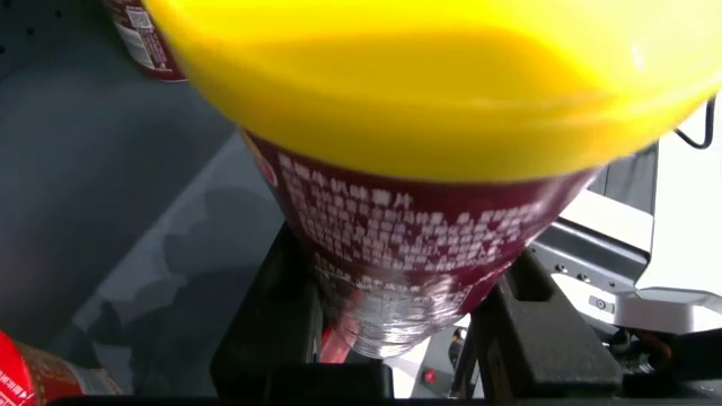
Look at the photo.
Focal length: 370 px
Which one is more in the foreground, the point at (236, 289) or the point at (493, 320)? The point at (493, 320) sits closer.
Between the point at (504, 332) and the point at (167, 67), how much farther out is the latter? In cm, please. The gap is 18.9 centimetres.
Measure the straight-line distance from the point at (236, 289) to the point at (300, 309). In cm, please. It's about 14.9 centimetres.
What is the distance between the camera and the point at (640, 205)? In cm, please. Looks like 44.2 centimetres.
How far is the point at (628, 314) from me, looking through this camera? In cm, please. 37.7 centimetres.
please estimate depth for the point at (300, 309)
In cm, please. It's roughly 7.7 centimetres from the lens.
